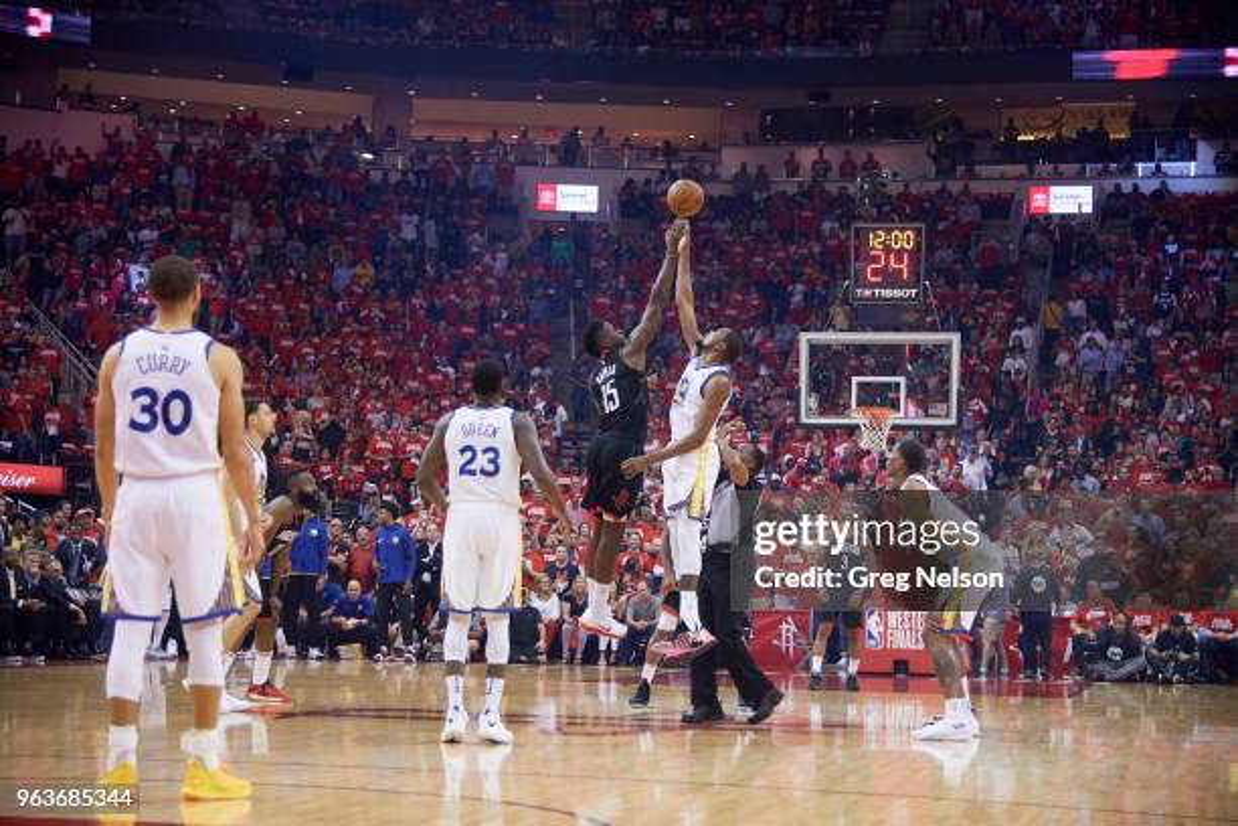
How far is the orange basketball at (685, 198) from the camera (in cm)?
1168.8
